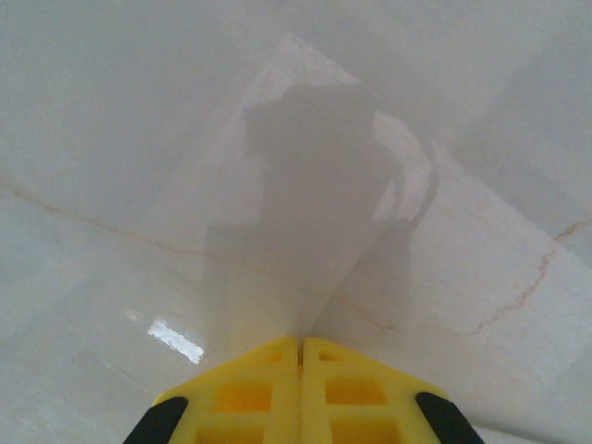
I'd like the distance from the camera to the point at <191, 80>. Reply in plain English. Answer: Around 79 mm.
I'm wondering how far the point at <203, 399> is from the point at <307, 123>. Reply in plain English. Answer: It comes to 59 mm.
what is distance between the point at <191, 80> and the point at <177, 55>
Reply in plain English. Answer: About 6 mm.
